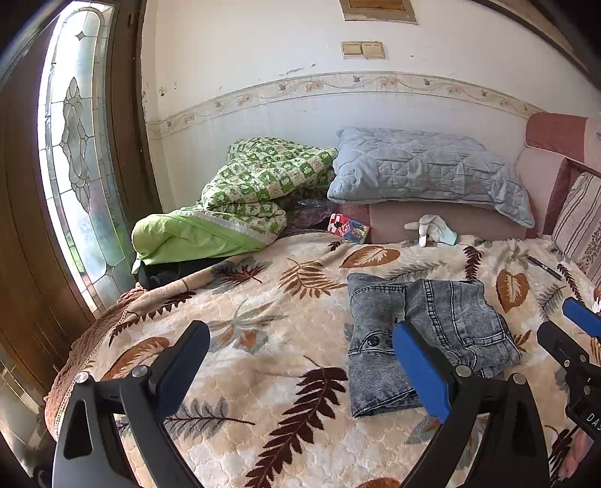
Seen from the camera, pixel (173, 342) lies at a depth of 343 mm.
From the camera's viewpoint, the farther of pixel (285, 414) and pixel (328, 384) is pixel (328, 384).
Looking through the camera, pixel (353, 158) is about 545 mm away.
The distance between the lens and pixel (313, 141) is 846 mm.
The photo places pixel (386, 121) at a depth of 751 mm.
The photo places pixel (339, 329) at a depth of 355 mm.
